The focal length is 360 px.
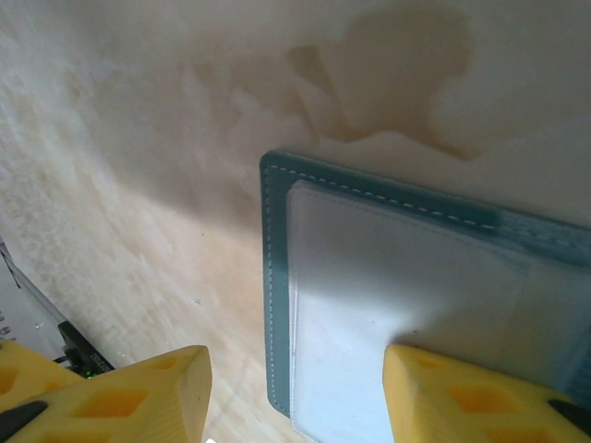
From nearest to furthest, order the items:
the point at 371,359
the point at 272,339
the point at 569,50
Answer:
the point at 569,50 → the point at 371,359 → the point at 272,339

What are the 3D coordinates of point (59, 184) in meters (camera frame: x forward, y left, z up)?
(0.228, 0.150, 0.026)

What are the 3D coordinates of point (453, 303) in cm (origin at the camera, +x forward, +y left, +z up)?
(7.8, -3.4, -1.7)

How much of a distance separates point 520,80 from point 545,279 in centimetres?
3.5

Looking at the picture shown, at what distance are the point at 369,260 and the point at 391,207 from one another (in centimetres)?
1.5

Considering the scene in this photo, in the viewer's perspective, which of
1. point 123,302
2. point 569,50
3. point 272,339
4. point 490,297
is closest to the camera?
point 569,50

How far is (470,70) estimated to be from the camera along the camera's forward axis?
61 millimetres

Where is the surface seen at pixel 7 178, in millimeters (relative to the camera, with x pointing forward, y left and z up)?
(317, 254, 41)

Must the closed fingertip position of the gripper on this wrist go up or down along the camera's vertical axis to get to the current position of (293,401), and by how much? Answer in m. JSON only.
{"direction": "down", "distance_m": 0.031}

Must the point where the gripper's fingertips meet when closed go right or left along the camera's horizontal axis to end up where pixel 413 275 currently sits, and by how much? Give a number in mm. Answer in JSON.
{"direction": "right", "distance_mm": 26}

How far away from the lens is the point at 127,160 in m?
0.15

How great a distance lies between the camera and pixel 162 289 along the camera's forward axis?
0.19m

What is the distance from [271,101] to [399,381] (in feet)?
0.24

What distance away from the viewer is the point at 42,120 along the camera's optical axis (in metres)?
0.20

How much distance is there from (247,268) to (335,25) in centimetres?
8.3

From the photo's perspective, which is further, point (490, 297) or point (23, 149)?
point (23, 149)

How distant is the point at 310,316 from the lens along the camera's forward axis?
0.11 m

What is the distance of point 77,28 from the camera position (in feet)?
0.45

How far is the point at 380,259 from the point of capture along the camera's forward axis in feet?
0.28

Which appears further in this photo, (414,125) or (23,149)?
(23,149)

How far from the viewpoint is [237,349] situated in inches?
6.33

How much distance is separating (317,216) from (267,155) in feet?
0.07

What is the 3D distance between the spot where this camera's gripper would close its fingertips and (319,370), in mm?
28

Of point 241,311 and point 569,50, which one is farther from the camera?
point 241,311

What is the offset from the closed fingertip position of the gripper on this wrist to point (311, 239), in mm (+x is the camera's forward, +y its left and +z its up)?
(4, -4, 32)

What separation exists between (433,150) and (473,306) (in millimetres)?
34

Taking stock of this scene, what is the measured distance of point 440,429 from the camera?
2.34 inches
